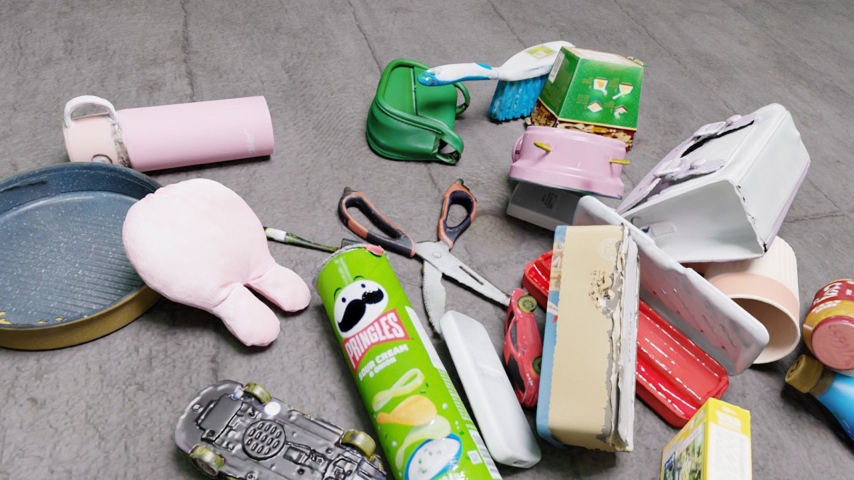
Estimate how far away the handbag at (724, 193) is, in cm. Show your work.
Opposite edges: (791, 114), (663, 251)
Real size across the line of sight ≈ 19.1 cm
Size in the image = √((791 − 663)² + (251 − 114)²) = 187 px
Focal length ≈ 610 px
Distance from the camera = focal length × real size ÷ size in the image = 610 × 19.1 ÷ 187 = 62.3 cm
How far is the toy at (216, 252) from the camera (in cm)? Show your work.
Opposite edges: (140, 200), (278, 337)
Real size across the line of sight ≈ 16.5 cm
Size in the image = √((278 − 140)² + (337 − 200)²) = 194 px
Distance from the camera = focal length × real size ÷ size in the image = 610 × 16.5 ÷ 194 = 51.9 cm
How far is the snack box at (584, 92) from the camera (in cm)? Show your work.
Opposite edges: (540, 91), (638, 117)
Real size across the line of sight ≈ 12.3 cm
Size in the image = √((638 − 540)² + (117 − 91)²) = 101 px
Distance from the camera = focal length × real size ÷ size in the image = 610 × 12.3 ÷ 101 = 74.3 cm
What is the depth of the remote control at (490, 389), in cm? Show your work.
Opposite edges: (453, 310), (522, 468)
Real size across the line of sight ≈ 13.9 cm
Size in the image = √((522 − 453)² + (468 − 310)²) = 172 px
Distance from the camera = focal length × real size ÷ size in the image = 610 × 13.9 ÷ 172 = 49.3 cm
